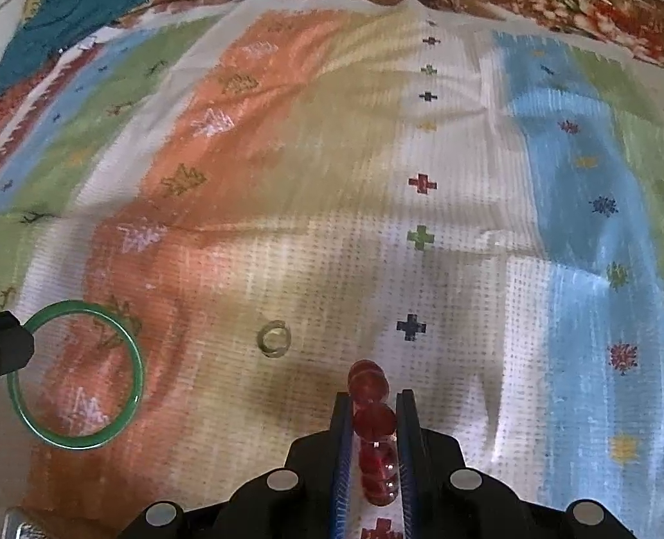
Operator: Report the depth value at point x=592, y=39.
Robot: 17.0in.
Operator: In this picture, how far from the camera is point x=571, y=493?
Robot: 6.1in.
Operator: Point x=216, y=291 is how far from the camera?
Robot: 9.5in.
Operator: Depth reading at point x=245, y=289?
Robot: 9.5in.
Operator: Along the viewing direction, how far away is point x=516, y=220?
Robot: 9.8in.
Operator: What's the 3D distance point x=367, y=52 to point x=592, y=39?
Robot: 14.8in.
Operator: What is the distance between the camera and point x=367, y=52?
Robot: 14.9in.
